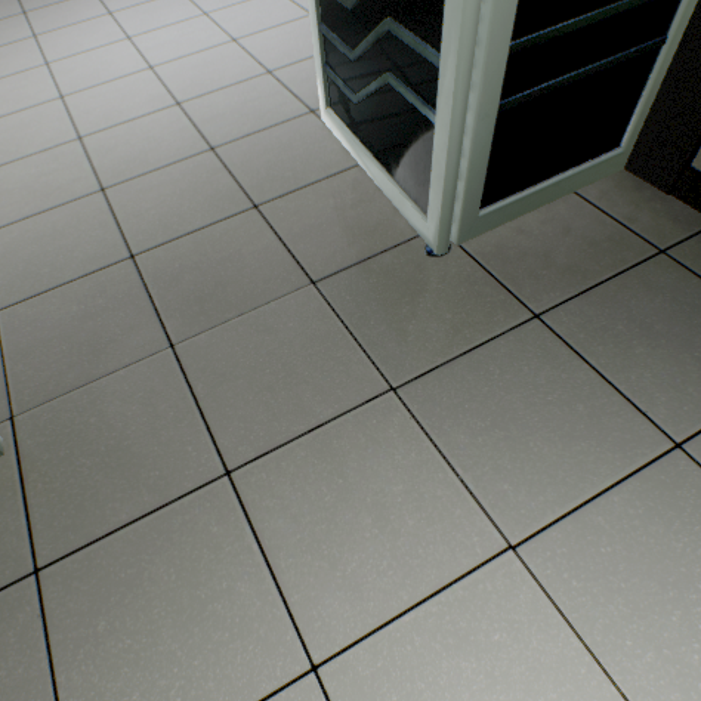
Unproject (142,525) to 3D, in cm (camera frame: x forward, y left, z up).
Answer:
(112, 52, -44)

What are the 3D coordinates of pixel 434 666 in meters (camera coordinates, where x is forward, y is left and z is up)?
(0.90, -0.17, -0.64)

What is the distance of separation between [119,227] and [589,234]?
1720mm

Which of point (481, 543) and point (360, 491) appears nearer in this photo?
point (481, 543)

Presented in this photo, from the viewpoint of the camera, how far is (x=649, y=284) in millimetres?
1497

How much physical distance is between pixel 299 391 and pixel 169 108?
6.10 feet

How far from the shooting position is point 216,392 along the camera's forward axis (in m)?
1.36

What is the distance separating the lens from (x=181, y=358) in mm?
1443

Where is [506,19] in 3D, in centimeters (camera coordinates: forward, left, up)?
(119, -36, 76)

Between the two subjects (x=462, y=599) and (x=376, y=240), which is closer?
(x=462, y=599)

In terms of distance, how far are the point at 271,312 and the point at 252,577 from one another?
81cm

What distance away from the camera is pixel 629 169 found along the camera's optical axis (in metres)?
1.84

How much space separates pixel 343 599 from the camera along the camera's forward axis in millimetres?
990

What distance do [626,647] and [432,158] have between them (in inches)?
50.9

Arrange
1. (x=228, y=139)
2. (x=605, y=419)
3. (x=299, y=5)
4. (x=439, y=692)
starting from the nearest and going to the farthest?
(x=439, y=692) < (x=605, y=419) < (x=228, y=139) < (x=299, y=5)

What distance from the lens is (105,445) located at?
1269mm

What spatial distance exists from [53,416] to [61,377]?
0.14 m

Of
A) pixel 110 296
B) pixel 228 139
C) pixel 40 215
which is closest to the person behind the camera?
pixel 110 296

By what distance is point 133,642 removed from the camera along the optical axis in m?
0.96

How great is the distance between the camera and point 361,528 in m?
1.08

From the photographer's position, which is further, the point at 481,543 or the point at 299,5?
the point at 299,5

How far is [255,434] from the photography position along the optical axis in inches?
49.7

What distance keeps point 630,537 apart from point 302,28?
9.98ft
